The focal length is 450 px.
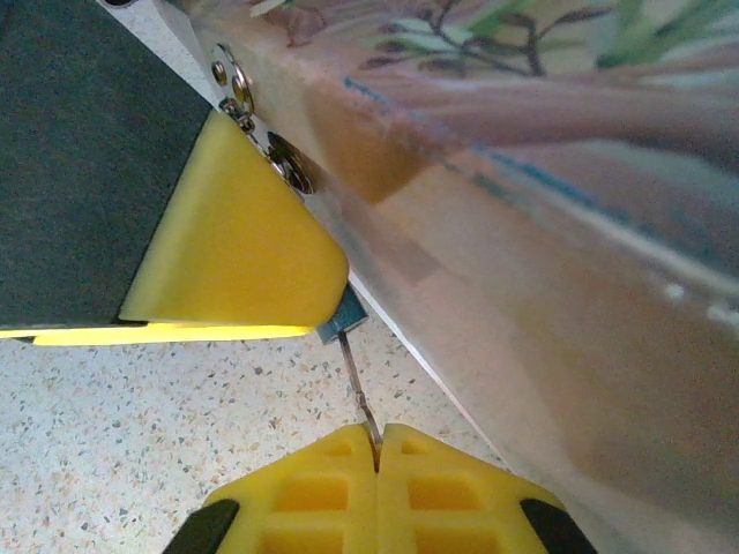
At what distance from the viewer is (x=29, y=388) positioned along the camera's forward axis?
22.5 centimetres

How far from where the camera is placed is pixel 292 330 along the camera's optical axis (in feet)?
0.345

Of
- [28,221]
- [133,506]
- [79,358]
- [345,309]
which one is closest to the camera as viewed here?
[28,221]

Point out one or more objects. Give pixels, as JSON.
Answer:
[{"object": "pink tin", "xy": [554, 231]}]

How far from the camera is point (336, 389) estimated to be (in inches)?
6.89

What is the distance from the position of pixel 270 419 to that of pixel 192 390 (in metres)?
0.043

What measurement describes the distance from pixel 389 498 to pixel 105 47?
79 mm

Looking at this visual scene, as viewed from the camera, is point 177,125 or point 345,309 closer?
point 177,125

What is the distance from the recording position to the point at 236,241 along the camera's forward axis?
0.074 m

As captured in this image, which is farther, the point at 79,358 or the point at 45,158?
the point at 79,358

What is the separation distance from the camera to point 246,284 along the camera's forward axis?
0.076 meters

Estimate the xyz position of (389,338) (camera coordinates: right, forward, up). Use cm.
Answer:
(0.7, 17.8, -2.2)

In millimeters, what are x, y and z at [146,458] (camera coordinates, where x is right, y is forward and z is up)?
(-93, 186, -73)

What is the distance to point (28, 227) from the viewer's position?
0.062 meters

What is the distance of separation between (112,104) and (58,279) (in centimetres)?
2.7

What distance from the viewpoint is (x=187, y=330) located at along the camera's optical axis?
0.097m

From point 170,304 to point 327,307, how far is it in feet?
0.100

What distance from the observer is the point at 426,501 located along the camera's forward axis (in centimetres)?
7.2
